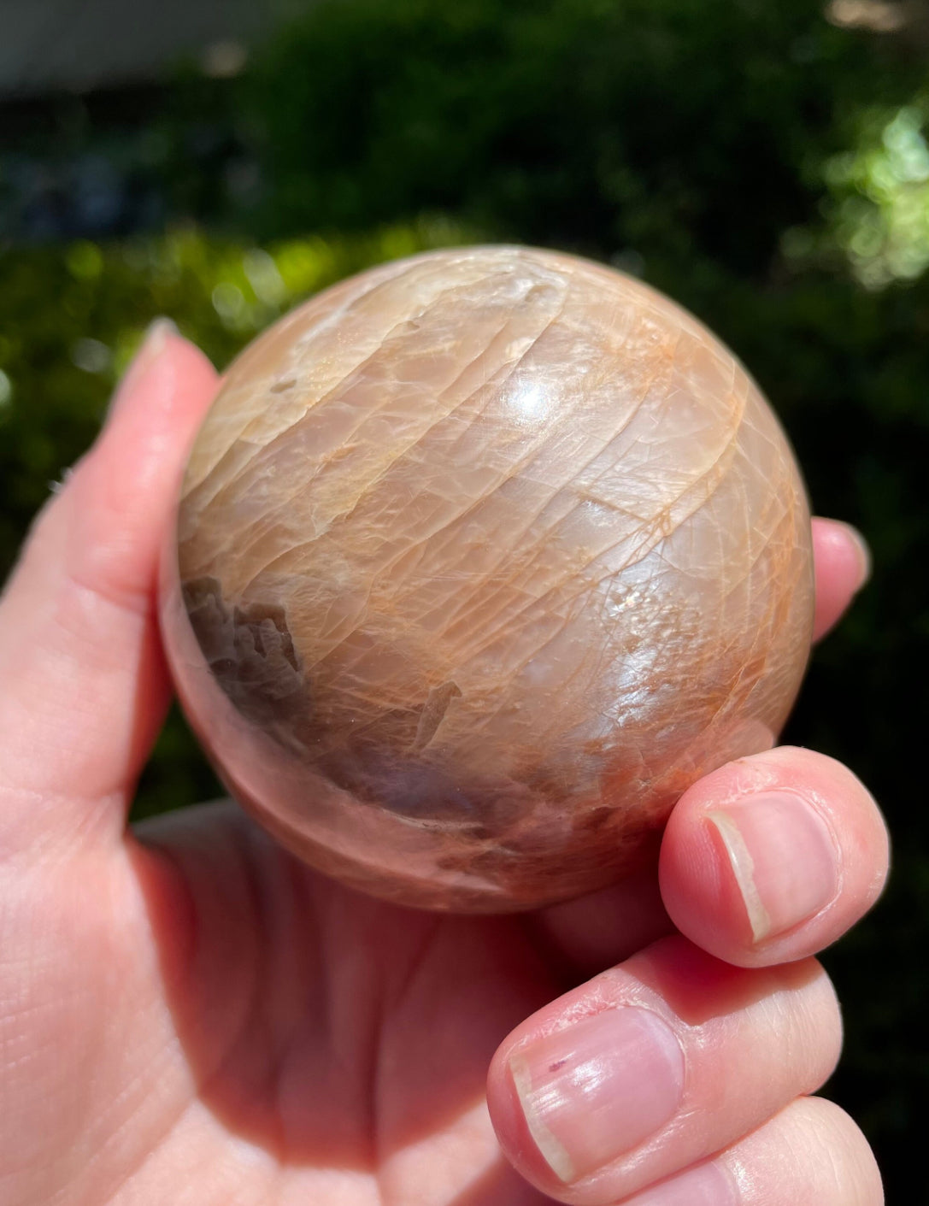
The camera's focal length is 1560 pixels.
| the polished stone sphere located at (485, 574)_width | 5.4 centimeters. |
